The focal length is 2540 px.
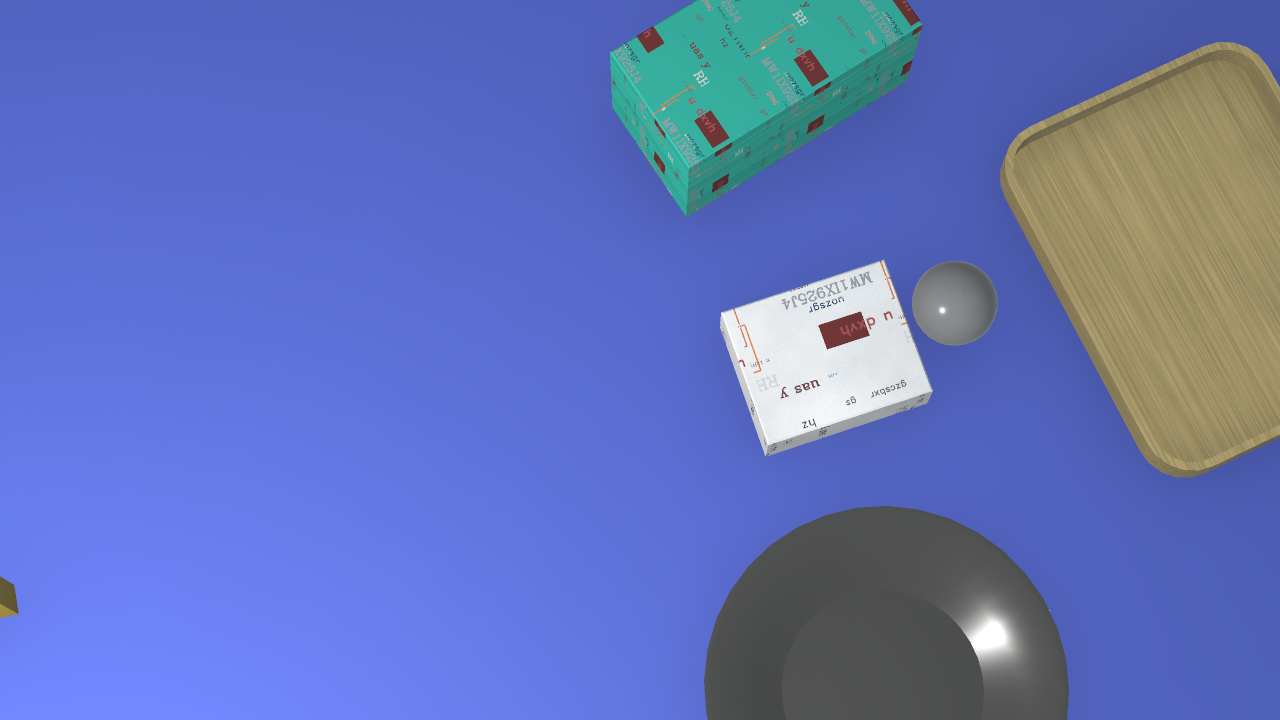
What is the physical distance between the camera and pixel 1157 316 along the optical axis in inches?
47.43

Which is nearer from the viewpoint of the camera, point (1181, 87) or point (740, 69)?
point (740, 69)

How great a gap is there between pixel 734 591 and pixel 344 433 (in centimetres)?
20.0

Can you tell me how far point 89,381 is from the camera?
1.20 meters

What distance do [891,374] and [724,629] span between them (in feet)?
0.46

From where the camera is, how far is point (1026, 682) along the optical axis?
3.785 ft

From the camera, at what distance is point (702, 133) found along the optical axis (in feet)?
3.77

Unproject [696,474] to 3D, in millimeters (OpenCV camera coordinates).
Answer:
(26, 54, 1191)

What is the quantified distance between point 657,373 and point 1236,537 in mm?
281

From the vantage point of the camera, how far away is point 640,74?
115.5 cm

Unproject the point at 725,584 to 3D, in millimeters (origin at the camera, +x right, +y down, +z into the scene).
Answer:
(40, 104, 1178)

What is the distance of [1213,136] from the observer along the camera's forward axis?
1226mm

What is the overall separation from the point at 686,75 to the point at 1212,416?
29.5 cm

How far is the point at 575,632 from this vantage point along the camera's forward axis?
117.4 centimetres

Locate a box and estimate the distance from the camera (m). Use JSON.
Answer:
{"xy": [753, 83], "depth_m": 1.154}

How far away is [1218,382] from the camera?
1.20 m
